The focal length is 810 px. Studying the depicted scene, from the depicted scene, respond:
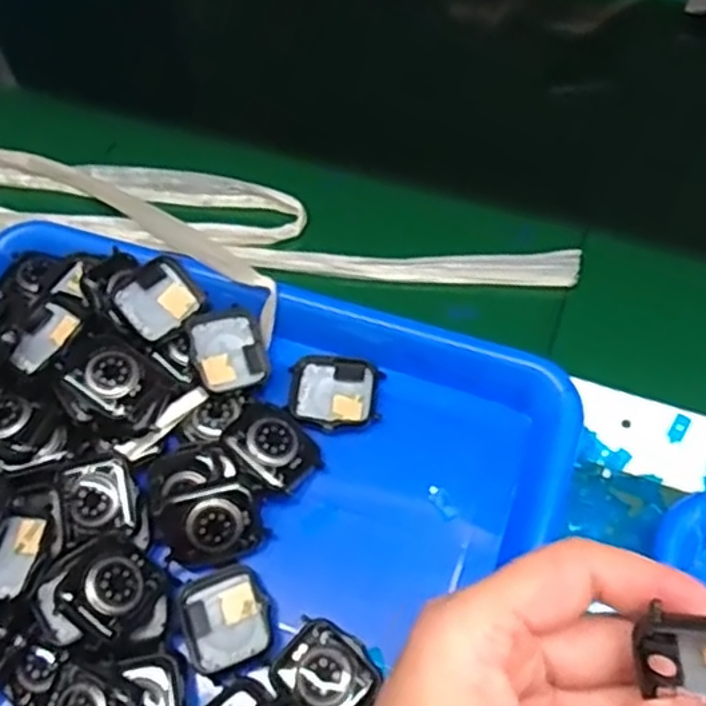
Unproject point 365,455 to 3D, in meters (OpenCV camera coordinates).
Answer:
(0.006, 0.051, 0.399)

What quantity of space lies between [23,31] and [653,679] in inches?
45.89

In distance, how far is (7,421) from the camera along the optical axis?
1.251 ft

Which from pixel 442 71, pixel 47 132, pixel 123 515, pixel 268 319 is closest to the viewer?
pixel 123 515

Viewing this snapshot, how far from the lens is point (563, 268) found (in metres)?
0.437

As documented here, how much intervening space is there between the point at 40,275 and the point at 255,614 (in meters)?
0.214

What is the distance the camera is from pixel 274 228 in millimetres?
461

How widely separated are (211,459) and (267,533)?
0.144 feet

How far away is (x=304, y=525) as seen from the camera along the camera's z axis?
0.387m

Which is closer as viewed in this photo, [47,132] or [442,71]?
[47,132]

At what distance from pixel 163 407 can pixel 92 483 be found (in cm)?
4.9

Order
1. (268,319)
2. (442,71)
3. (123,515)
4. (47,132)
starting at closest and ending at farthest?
1. (123,515)
2. (268,319)
3. (47,132)
4. (442,71)

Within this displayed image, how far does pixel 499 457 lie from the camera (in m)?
0.391

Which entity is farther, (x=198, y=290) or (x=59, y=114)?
(x=59, y=114)

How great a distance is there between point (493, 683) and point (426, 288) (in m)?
0.263

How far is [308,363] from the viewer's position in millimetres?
416

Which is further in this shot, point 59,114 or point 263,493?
point 59,114

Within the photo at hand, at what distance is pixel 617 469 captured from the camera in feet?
1.278

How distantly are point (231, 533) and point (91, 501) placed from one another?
6.9 cm

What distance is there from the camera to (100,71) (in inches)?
49.53

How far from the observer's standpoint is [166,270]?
0.418 metres

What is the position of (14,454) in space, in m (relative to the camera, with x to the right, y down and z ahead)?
(-0.160, 0.048, 0.376)

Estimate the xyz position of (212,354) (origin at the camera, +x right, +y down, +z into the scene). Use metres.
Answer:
(-0.072, 0.001, 0.409)
